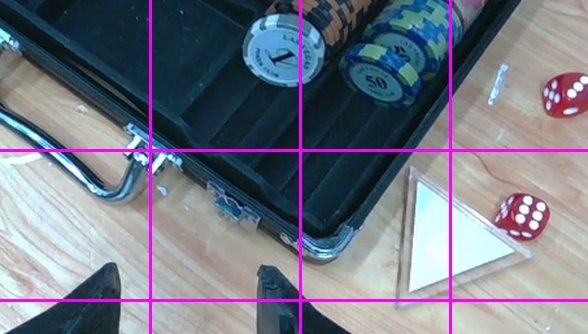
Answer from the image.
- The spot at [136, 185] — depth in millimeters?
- ~257 mm.
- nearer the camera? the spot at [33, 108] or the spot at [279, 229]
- The spot at [279, 229].
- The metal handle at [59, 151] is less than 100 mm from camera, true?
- No.
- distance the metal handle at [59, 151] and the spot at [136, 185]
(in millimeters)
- ~48 mm.
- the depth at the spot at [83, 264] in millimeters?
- ~261 mm.
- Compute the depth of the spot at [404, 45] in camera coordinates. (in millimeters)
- ~278 mm.
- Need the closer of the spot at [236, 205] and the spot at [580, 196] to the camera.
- The spot at [236, 205].
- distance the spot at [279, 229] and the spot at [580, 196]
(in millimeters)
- ~161 mm.
